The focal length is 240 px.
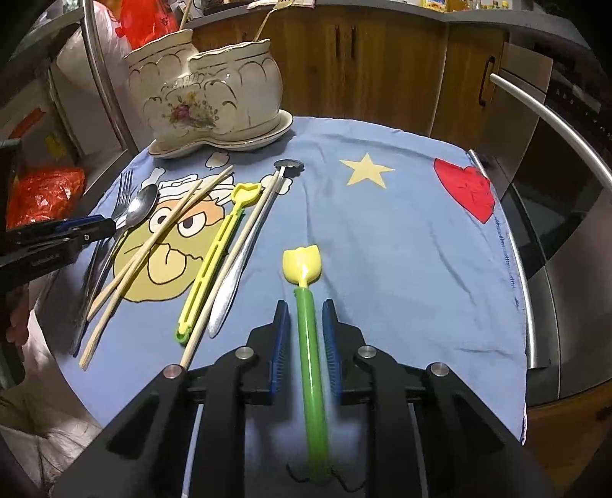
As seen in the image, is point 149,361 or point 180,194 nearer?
point 149,361

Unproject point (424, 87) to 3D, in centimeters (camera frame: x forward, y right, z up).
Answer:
(71.3, 50.6, 68.3)

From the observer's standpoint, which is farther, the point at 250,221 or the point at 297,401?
the point at 250,221

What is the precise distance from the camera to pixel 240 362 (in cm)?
7.0

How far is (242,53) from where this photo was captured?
14.3cm

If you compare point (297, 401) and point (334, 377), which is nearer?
point (334, 377)

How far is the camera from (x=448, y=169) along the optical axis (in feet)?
0.654

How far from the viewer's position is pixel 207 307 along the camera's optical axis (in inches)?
5.13

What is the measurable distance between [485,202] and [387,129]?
14.4 centimetres

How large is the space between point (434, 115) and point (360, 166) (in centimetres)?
95.6

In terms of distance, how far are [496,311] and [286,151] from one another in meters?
0.232

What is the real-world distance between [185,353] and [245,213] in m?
0.112

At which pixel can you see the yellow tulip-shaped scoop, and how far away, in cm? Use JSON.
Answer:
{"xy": [301, 264], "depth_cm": 14.0}

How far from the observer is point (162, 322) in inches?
5.05

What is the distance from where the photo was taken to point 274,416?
0.096 metres

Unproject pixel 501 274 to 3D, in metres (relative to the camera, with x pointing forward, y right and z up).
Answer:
(0.127, 0.146, -0.017)

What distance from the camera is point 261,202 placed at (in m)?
0.180

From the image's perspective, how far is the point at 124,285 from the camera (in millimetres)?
142
